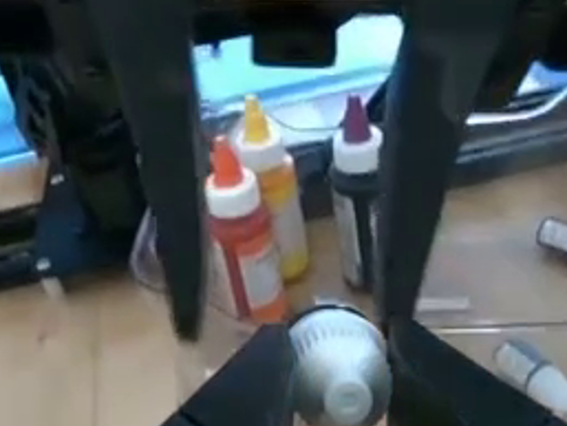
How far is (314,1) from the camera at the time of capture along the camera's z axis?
0.157 metres

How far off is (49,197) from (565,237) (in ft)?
1.151

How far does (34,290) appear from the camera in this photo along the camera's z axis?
475 millimetres

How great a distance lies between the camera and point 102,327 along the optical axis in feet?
1.426

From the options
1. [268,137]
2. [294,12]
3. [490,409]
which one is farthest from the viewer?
[268,137]

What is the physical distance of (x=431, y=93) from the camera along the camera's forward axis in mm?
140

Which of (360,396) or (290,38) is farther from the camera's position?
(290,38)

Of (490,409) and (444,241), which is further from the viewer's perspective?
(444,241)

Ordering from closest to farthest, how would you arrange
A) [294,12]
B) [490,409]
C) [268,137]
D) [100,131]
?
[490,409]
[294,12]
[268,137]
[100,131]

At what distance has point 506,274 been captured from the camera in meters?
0.422

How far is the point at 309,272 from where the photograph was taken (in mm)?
447

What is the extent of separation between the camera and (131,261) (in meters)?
0.457

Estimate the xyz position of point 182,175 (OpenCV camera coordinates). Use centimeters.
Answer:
(-2.0, -0.7, 14.0)

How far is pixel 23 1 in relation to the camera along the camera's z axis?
0.558ft

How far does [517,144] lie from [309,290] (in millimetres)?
183

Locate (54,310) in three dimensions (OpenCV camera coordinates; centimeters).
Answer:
(-14.9, 6.3, 45.5)

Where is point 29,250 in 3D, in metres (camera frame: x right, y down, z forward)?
(-0.175, 0.026, 0.485)

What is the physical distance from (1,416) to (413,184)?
1.082ft

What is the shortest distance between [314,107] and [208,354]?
9.06 inches

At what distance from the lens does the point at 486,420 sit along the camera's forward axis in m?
0.072

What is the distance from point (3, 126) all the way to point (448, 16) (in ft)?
9.357

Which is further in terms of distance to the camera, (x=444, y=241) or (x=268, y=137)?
(x=444, y=241)

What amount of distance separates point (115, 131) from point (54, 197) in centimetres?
10.2
